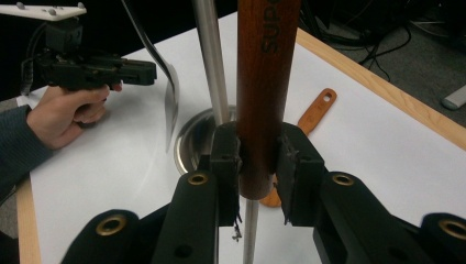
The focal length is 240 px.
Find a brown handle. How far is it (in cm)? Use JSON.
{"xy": [267, 18], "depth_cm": 6.7}
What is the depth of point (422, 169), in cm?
29.8
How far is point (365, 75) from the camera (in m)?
0.434
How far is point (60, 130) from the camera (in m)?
0.328
